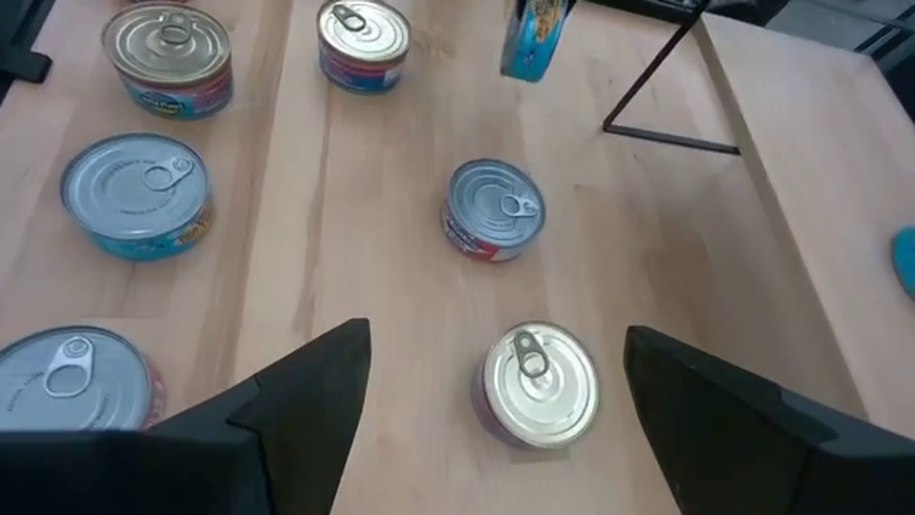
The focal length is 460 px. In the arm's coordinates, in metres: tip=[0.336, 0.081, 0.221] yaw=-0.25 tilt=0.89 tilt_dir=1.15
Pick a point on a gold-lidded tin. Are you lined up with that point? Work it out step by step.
Gold-lidded tin: pixel (166, 45)
Spot straight below the gripper: (402, 452)
Gap right in the image ≈ -0.203 m
Gap up in the image ≈ 0.270 m
Image right, in the arm's axes = (cos(yaw), sin(yaw)) = (cos(-0.25), sin(-0.25)) = (0.969, -0.247)
Image up, in the arm's axes = (-sin(yaw), cos(yaw)) = (0.247, 0.969)
Move = gap right * image right + gap up * image up = -0.203 * (0.969, -0.247) + 0.270 * (0.247, 0.969) = (-0.130, 0.312) m
Target = tip + move = (0.336, 0.081) + (-0.130, 0.312) = (0.206, 0.393) m
Length of the move = sqrt((-0.130)^2 + 0.312^2) = 0.338 m
Lined up (within 0.02 m)? 0.338 >= 0.02, so no
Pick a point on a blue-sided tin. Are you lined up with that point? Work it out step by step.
Blue-sided tin: pixel (363, 29)
Spot straight below the gripper: (402, 452)
Gap right in the image ≈ -0.063 m
Gap up in the image ≈ 0.344 m
Image right, in the arm's axes = (cos(yaw), sin(yaw)) = (cos(-0.25), sin(-0.25)) = (0.969, -0.247)
Image up, in the arm's axes = (-sin(yaw), cos(yaw)) = (0.247, 0.969)
Move = gap right * image right + gap up * image up = -0.063 * (0.969, -0.247) + 0.344 * (0.247, 0.969) = (0.024, 0.349) m
Target = tip + move = (0.336, 0.081) + (0.024, 0.349) = (0.360, 0.430) m
Length of the move = sqrt(0.024^2 + 0.349^2) = 0.350 m
Lined up (within 0.02 m)? 0.350 >= 0.02, so no
